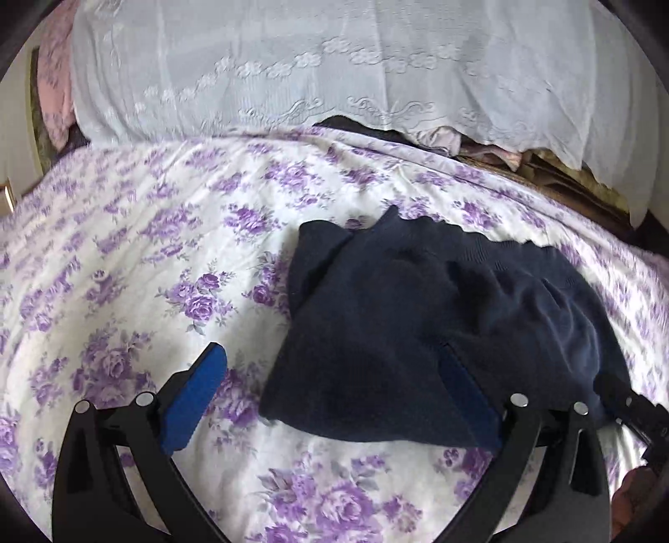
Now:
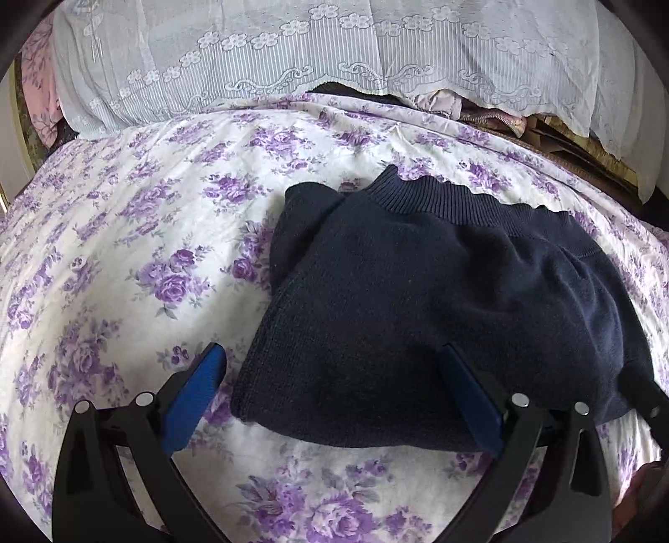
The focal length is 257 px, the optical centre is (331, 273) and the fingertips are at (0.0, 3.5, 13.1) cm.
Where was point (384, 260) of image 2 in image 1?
[386, 291]
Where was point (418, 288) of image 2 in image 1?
[415, 317]
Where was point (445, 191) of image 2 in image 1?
[440, 230]
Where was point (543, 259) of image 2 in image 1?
[524, 292]
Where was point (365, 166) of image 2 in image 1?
[369, 204]
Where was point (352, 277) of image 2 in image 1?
[358, 305]
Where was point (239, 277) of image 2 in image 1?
[259, 302]
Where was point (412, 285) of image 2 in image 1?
[410, 313]
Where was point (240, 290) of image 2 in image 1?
[260, 314]
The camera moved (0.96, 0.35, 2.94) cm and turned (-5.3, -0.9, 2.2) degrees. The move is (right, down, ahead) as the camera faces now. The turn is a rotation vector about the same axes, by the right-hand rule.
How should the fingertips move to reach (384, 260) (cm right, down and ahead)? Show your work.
Same point in image 1: (386, 291)
Lens distortion: small
Without the rotation = (386, 291) rotated by (5.3, 0.9, -2.2) degrees = (390, 265)
Parallax in x = 390 − 384 = 6 px, too small to triangulate
Depth ≈ 15.8 cm
Right of the camera = (x − centre x) × depth / focal length = (384 − 331) × 15.8 / 257 = 3.3 cm
Down from the camera = (y − centre y) × depth / focal length = (260 − 273) × 15.8 / 257 = -0.8 cm
From the fingertips = (right, down, depth) − fingertips = (3.3, -0.8, 15.8) − (0.0, 3.5, 13.1) = (3.3, -4.3, 2.7) cm
Is that point where the fingertips would close? no
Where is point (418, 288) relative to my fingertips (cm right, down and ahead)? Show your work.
Same point in image 1: (415, 317)
Lens distortion: small
Without the rotation = (415, 317) rotated by (5.3, 0.9, -2.2) degrees = (420, 290)
Parallax in x = 420 − 418 = 2 px, too small to triangulate
Depth ≈ 14.2 cm
Right of the camera ≈ 5.0 cm
Down from the camera ≈ 0.9 cm
From the fingertips = (right, down, depth) − fingertips = (5.0, 0.9, 14.2) − (0.0, 3.5, 13.1) = (5.0, -2.6, 1.1) cm
Is that point where the fingertips would close? no
